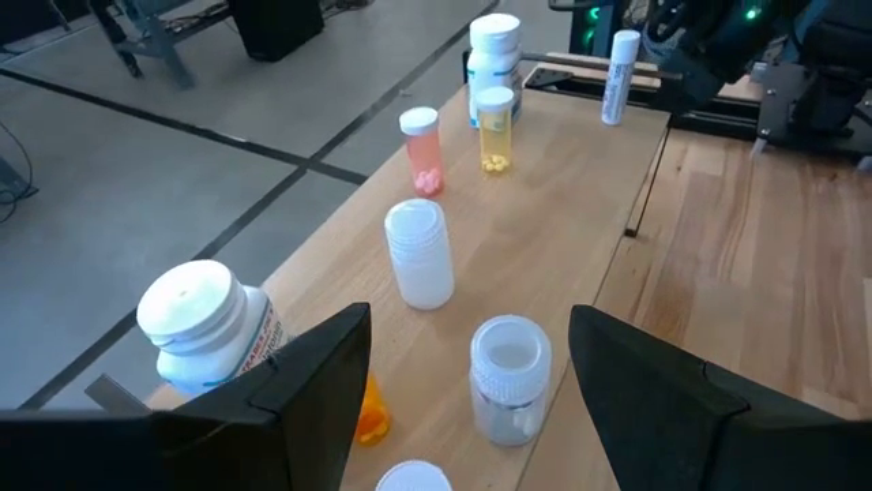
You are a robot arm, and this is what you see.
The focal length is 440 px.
<question>width of the white vial at column 510, row 349? Use centimetres.</question>
<answer>2.9 cm</answer>
<question>Say how far the white vial at column 510, row 349 is from the small yellow vial at column 495, row 100. Use centimetres.</question>
<answer>20.4 cm</answer>
